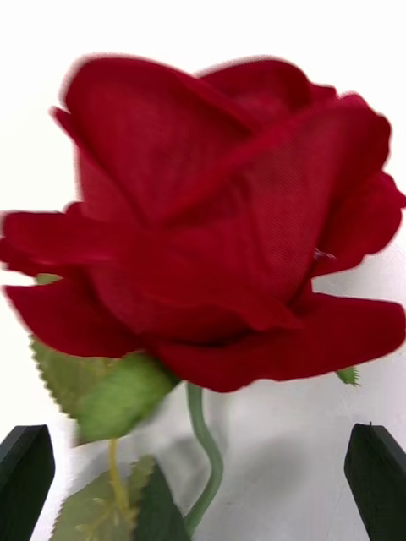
* **sensor-to-point (x=47, y=300) distance (millimeters):** 73
* **measured depth of point (x=171, y=447) (millimeters):** 126
* **est. distance point (x=88, y=54) to point (x=241, y=299) (millimeters):** 114
* **estimated depth of point (x=51, y=314) (millimeters):** 72
* **point (x=247, y=183) z-depth (millimeters):** 53
* **range to point (x=268, y=471) (millimeters):** 128
